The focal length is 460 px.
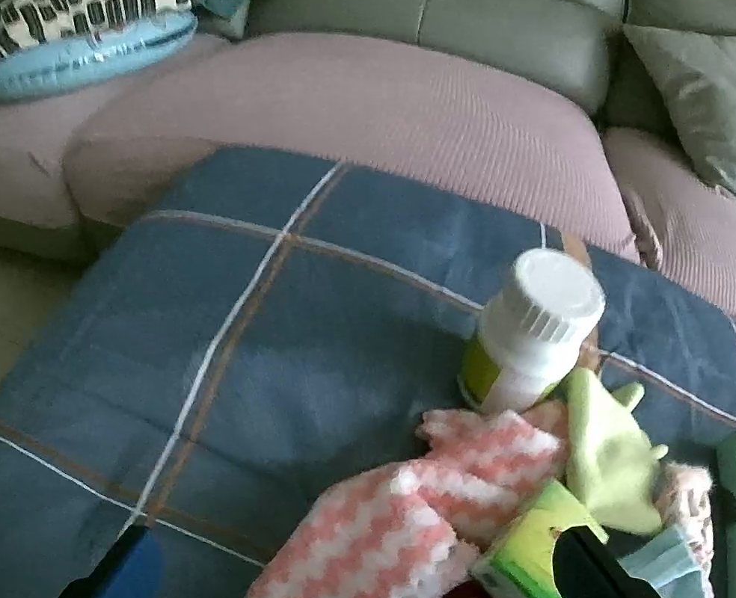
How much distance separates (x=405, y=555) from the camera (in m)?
0.157

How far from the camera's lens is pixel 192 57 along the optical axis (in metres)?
0.711

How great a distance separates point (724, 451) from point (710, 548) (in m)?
0.089

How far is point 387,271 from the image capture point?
0.316 meters

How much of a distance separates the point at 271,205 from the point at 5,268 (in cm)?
88.8

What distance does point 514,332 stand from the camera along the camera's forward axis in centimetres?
21.0

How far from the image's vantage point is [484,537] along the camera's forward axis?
0.613 ft

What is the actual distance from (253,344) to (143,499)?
10.7cm

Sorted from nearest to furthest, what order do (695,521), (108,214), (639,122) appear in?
(695,521), (108,214), (639,122)

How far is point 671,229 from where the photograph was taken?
490mm

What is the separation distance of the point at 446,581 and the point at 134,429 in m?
0.174

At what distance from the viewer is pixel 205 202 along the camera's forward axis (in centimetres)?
35.1

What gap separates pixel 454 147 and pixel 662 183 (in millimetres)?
356

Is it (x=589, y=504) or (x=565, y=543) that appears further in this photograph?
(x=589, y=504)

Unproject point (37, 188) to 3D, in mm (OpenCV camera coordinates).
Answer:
(-502, -203, 567)

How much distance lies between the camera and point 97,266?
294 millimetres

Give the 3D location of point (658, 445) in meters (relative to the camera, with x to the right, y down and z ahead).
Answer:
(0.196, 0.087, 0.251)

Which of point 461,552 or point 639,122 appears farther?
point 639,122

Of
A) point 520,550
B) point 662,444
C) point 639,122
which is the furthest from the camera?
point 639,122

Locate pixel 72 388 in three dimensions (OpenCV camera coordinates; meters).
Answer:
(-0.172, 0.044, 0.224)

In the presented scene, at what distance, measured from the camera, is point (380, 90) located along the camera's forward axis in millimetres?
577

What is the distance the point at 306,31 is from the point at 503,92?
44.4 cm
